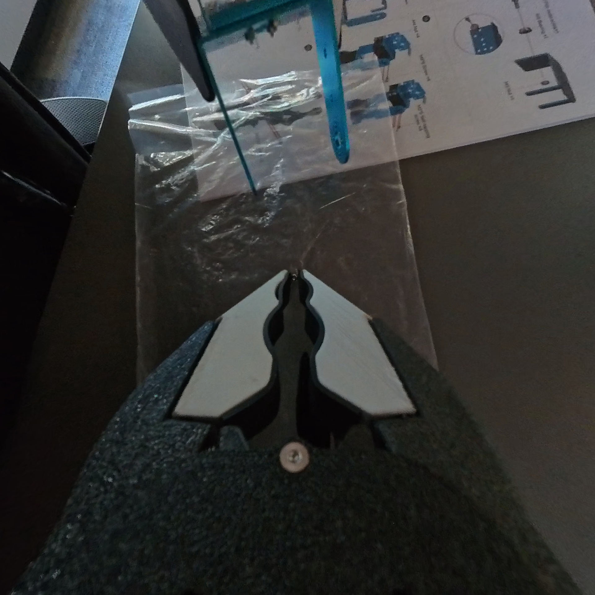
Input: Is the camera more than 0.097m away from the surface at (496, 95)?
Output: yes
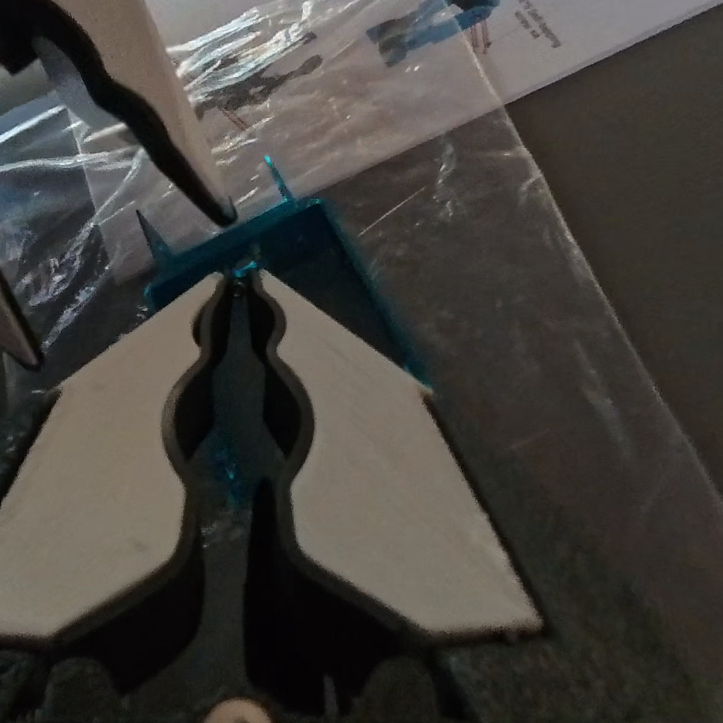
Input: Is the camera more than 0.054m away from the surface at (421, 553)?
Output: yes
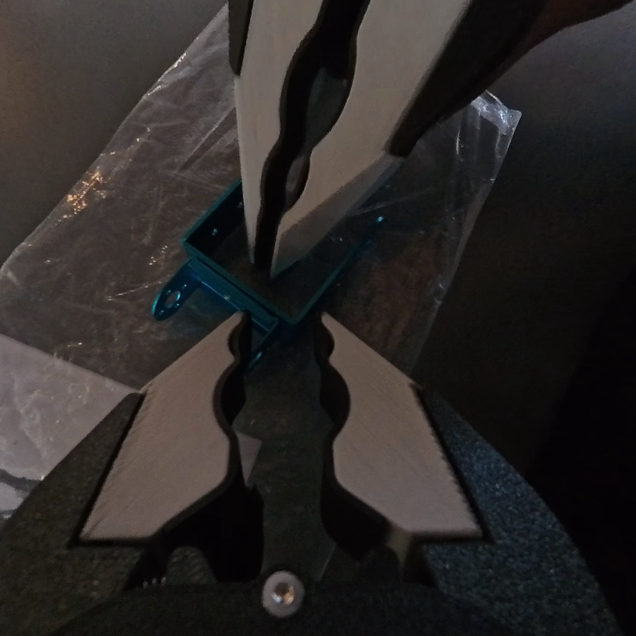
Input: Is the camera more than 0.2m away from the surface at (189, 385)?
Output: no
